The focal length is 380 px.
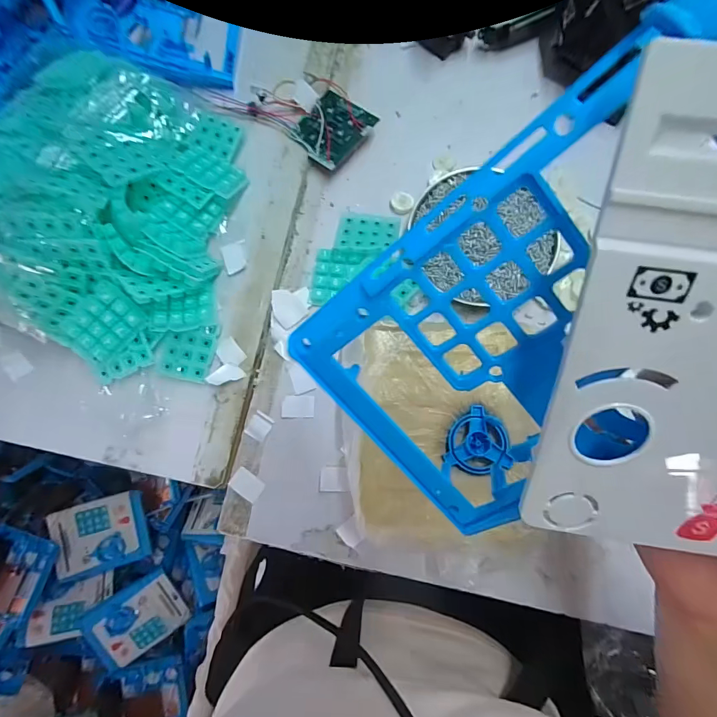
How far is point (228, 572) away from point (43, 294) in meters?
0.455

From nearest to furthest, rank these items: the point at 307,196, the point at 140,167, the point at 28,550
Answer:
the point at 140,167 < the point at 307,196 < the point at 28,550

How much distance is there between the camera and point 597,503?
0.133 meters

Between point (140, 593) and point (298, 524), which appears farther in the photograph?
point (140, 593)

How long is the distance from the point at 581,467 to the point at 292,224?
34.2cm

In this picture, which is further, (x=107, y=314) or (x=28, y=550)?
(x=28, y=550)

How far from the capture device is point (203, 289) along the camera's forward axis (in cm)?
35.8

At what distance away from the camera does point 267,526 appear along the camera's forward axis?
33.8 centimetres

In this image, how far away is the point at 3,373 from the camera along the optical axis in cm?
36.4

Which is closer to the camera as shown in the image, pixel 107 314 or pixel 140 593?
pixel 107 314

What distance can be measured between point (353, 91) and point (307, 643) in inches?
21.73

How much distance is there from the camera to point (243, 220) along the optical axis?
0.383 meters

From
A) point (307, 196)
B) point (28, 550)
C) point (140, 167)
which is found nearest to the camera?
point (140, 167)

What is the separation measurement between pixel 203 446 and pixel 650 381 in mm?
329

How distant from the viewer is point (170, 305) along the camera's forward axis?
35.0 centimetres

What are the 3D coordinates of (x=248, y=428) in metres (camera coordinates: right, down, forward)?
(-0.101, 0.064, 0.353)

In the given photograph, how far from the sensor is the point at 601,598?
30.2 centimetres

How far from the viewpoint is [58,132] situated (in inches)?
12.73

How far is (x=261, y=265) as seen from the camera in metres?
0.376

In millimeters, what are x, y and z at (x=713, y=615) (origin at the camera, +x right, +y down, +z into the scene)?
(154, 111, 166)

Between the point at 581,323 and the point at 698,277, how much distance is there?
0.028 m

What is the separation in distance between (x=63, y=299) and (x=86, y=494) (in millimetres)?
639

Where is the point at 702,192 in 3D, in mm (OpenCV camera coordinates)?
(80, -39, 90)
